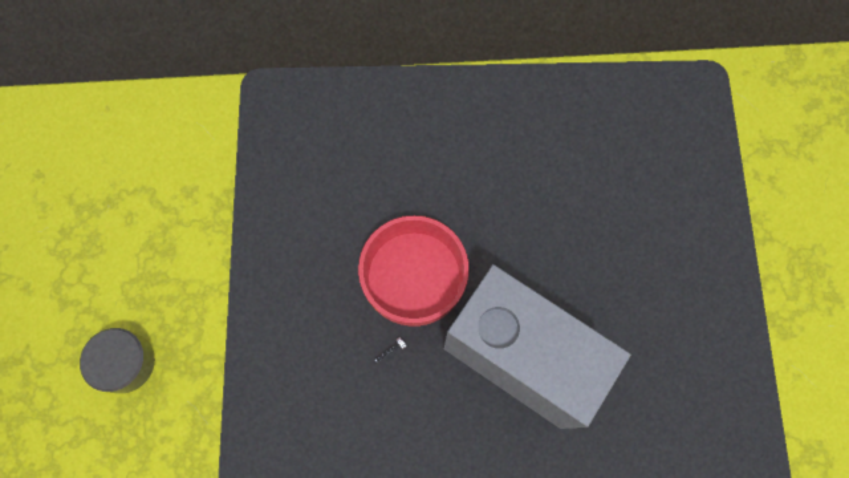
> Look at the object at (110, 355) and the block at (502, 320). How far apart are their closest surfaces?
About 17.9 centimetres
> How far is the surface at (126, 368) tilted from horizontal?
About 0°
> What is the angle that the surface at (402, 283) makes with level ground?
About 0°
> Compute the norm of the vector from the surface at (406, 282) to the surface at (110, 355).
About 18.1 centimetres
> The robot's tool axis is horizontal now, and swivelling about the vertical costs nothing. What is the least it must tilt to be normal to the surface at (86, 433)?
About 90°
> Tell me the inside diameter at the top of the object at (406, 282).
About 6.1 centimetres
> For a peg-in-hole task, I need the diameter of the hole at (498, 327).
About 2.2 centimetres
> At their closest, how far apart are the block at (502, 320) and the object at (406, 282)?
About 0.8 centimetres
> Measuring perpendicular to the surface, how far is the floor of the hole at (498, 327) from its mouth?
About 0.8 centimetres
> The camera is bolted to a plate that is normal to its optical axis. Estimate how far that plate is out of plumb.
About 74°
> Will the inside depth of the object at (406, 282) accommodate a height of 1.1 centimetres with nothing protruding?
Yes
